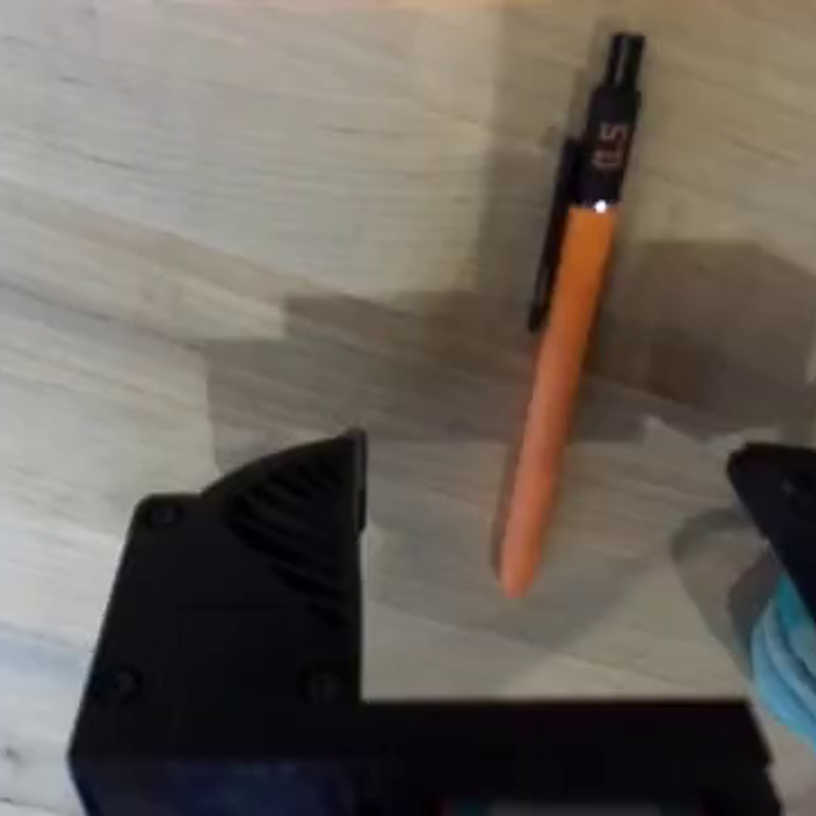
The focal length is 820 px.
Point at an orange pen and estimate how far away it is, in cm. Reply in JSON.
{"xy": [592, 157], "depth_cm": 17.1}
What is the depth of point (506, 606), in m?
0.24
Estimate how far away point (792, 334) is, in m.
0.20
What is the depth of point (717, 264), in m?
0.19
